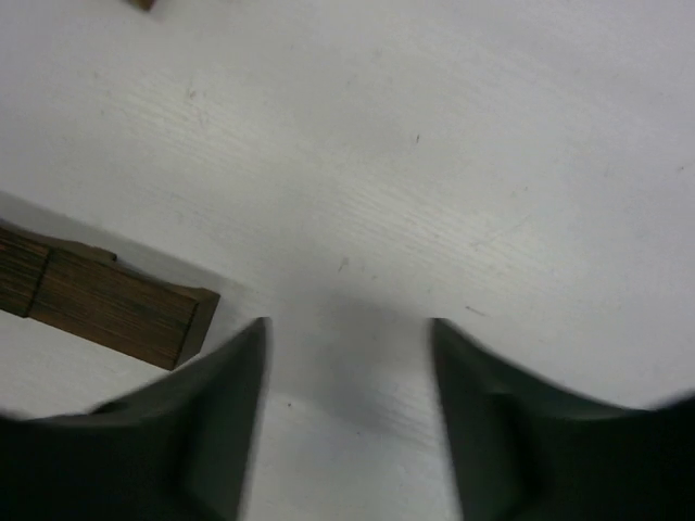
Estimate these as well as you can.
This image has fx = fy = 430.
**Question:** How far away from the viewer does the dark brown block seen at (23,255) sit? Give it in mm.
**Answer:** 158

**Question:** How far to the side of the end effector does the dark brown block seen at (23,255) lie? Give it in mm. Positive means right.
**Answer:** -123

